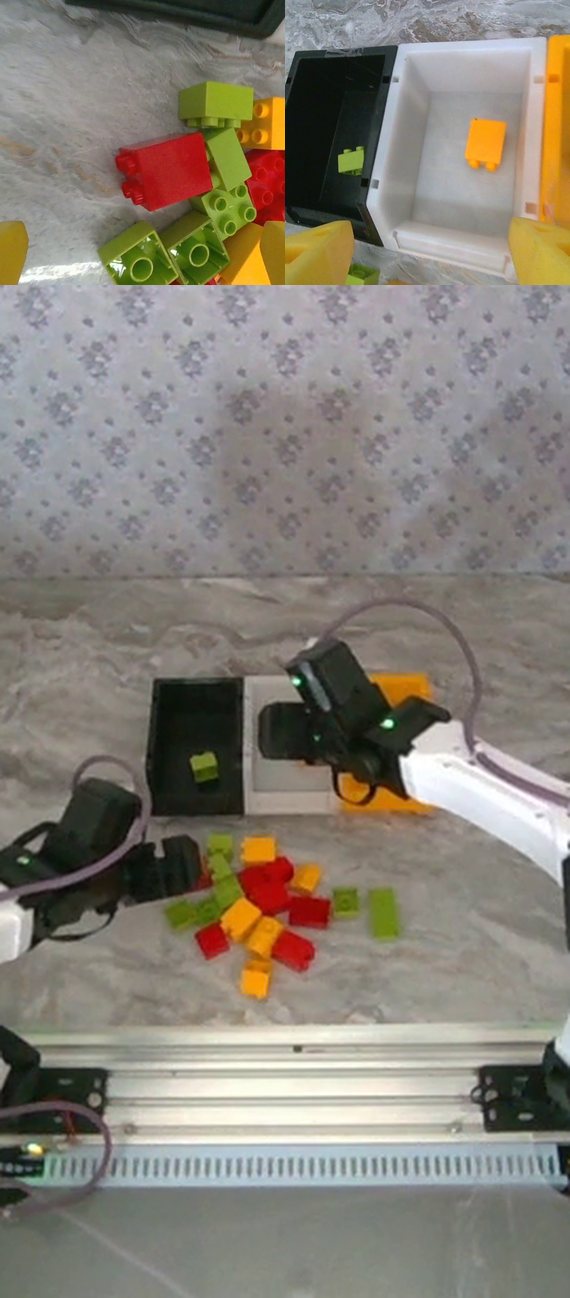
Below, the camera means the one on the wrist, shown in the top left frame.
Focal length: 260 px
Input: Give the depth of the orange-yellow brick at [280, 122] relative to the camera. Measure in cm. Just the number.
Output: 15.7
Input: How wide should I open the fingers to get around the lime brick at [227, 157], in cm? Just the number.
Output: 2.1
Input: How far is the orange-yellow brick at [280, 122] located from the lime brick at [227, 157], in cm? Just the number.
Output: 4.3
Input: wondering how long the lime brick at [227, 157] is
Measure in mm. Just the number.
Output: 35
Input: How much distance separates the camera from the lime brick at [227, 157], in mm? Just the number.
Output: 145
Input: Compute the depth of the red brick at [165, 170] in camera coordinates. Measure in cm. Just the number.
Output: 13.2
